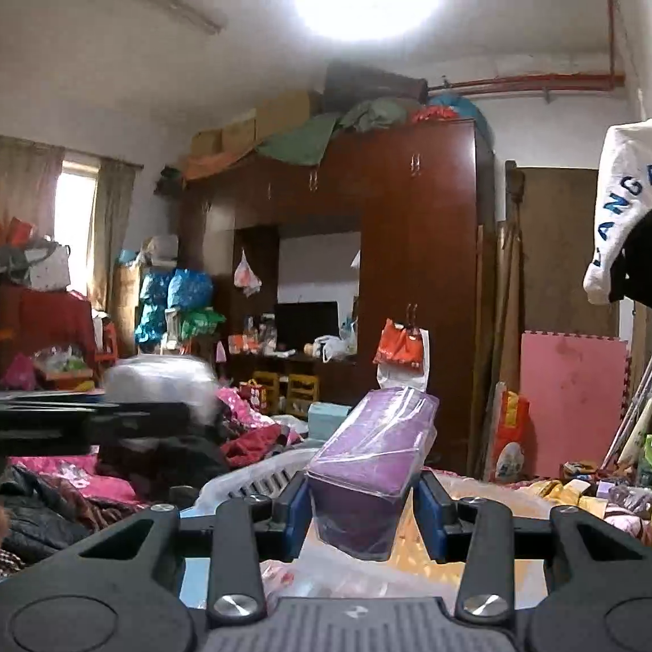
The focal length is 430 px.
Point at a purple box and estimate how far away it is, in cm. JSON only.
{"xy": [361, 476], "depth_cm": 12.3}
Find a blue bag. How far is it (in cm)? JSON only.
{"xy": [190, 288], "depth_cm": 312.9}
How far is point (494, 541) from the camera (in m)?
0.079
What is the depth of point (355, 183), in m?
2.653
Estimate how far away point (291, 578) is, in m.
0.291
